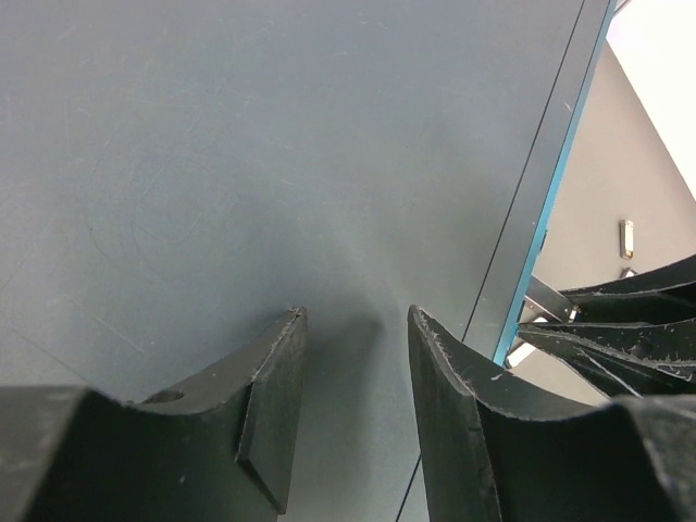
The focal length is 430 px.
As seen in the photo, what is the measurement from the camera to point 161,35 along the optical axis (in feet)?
0.534

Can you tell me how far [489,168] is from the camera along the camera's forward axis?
7.72 inches

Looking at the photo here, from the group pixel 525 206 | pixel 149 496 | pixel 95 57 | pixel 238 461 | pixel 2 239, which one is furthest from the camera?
pixel 525 206

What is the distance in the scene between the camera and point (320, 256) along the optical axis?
0.163 m

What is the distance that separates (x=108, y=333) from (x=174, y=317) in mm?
20

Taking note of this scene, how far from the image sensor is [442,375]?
0.090 m

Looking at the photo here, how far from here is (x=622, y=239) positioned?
60.3 centimetres

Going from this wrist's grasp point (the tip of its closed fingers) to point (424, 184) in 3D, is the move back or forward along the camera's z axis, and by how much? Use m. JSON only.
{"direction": "forward", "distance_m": 0.035}

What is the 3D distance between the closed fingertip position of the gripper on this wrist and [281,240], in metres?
0.040

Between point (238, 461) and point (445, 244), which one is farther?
point (445, 244)

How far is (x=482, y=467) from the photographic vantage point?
6.2 centimetres

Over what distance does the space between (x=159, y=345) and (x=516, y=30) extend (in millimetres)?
225

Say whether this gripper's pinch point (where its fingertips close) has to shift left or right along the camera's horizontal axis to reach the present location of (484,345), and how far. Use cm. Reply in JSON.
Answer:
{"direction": "right", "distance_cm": 5.3}

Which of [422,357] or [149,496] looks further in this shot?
[422,357]

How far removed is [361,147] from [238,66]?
5.9cm

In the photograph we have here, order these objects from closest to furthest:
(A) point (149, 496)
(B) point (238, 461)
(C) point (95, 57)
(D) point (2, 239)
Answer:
1. (A) point (149, 496)
2. (B) point (238, 461)
3. (D) point (2, 239)
4. (C) point (95, 57)

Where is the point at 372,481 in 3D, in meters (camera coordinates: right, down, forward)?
(0.007, 0.079, 0.152)

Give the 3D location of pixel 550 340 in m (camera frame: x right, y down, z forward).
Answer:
(0.105, 0.042, 0.224)

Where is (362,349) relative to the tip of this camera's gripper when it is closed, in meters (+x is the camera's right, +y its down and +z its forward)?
(0.003, 0.014, 0.012)

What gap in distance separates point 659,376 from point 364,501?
141 millimetres

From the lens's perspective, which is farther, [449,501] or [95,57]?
[95,57]

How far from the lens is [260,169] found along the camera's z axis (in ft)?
0.535

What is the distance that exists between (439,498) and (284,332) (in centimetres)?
5.6

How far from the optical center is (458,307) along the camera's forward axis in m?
0.176

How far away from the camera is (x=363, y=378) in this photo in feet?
0.521

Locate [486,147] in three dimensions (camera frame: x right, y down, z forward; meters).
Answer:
(0.062, -0.053, 0.198)

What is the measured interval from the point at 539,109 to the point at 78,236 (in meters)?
0.211
